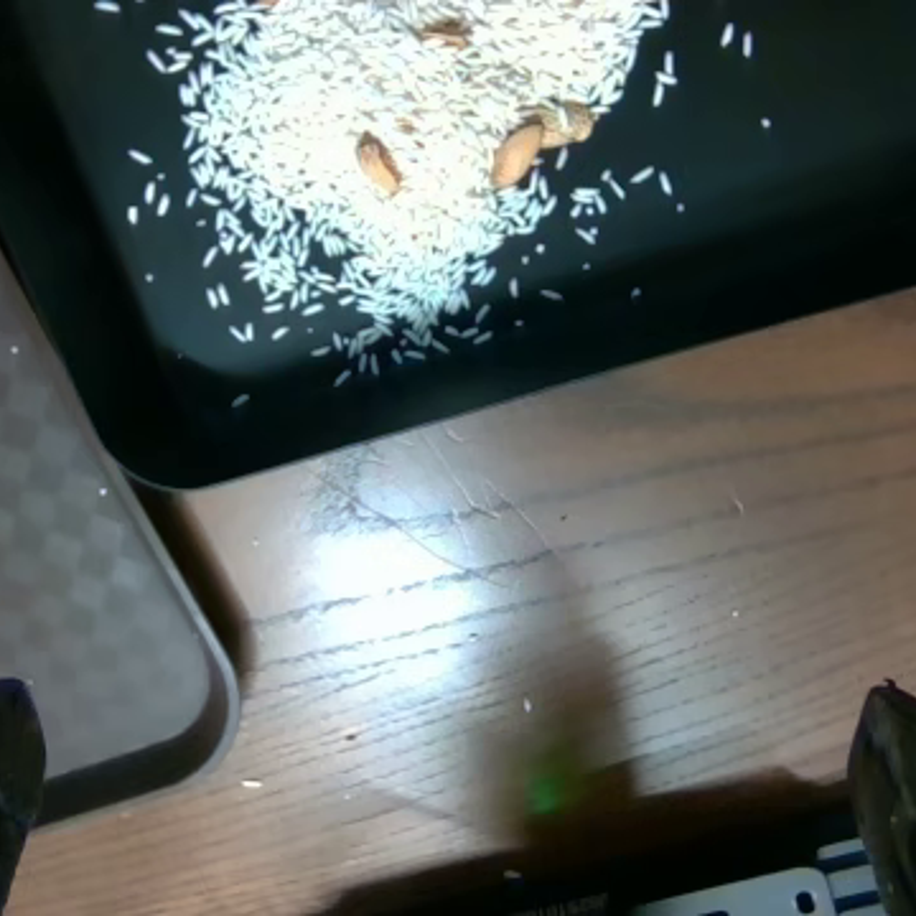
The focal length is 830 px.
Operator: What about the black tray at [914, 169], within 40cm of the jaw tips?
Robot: Yes
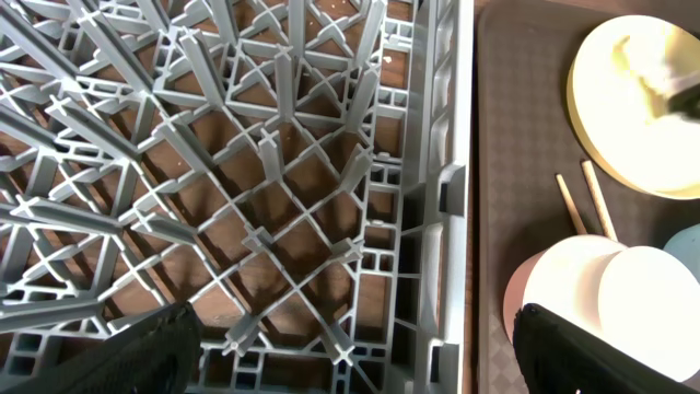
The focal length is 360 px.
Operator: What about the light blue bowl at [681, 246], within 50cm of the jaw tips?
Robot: Yes
